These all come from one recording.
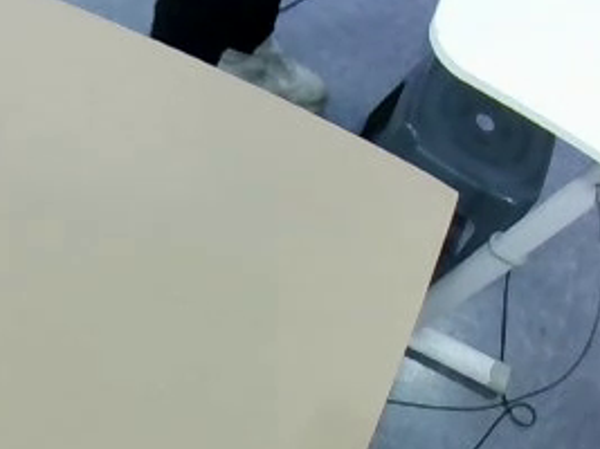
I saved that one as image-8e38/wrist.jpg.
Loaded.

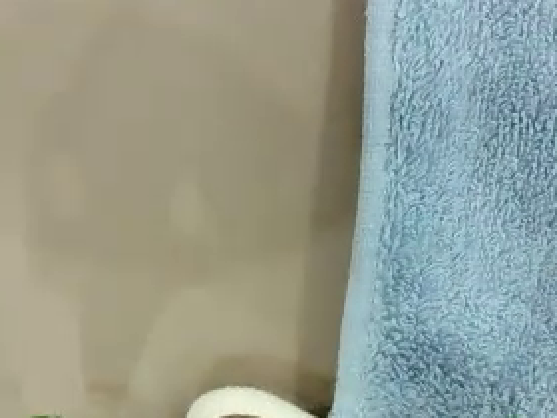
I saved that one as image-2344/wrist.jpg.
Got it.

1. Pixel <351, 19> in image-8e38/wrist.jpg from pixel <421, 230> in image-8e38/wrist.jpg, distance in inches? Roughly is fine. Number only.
53
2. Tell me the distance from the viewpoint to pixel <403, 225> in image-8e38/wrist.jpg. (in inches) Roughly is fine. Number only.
28
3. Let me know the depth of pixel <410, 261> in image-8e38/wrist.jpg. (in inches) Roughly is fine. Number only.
27
